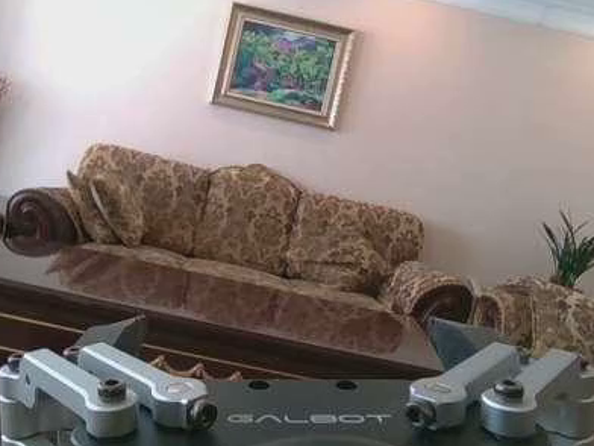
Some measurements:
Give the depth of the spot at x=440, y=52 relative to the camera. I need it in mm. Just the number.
3777
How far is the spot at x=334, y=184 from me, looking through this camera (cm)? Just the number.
375.6
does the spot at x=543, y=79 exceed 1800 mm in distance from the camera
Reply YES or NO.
YES.
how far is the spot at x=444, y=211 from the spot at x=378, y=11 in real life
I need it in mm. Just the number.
1335
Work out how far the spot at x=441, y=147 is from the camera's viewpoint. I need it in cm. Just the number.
379.9
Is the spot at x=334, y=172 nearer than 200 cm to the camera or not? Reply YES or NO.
NO.
